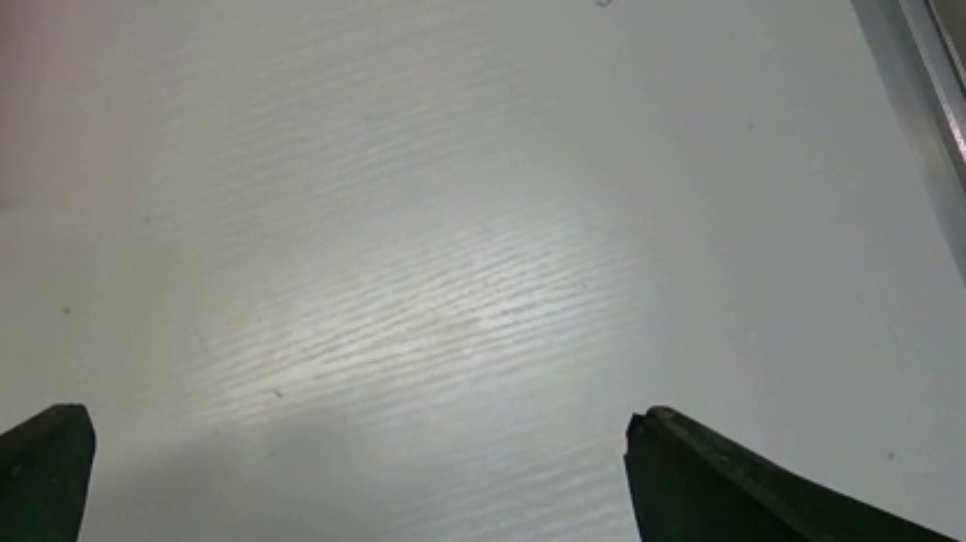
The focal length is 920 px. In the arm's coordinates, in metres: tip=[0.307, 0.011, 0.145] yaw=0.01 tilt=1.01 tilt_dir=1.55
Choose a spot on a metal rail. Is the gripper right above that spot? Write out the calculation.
Metal rail: at (937, 72)
Going straight down, the gripper lands at: (337, 429)
Gap right in the picture ≈ 0.237 m
Gap up in the picture ≈ 0.137 m
Picture right, in the arm's axes = (cos(yaw), sin(yaw)) = (cos(0.01), sin(0.01)) = (1.000, 0.010)
Picture up, in the arm's axes = (-sin(yaw), cos(yaw)) = (-0.010, 1.000)
Move = gap right × picture right + gap up × picture up = 0.237 × (1.000, 0.010) + 0.137 × (-0.010, 1.000) = (0.236, 0.139) m
Target = tip + move = (0.307, 0.011) + (0.236, 0.139) = (0.543, 0.150) m
Length of the move = √(0.236² + 0.139²) = 0.274 m
Lined up (within 0.02 m)? 0.274 ≥ 0.02, so no
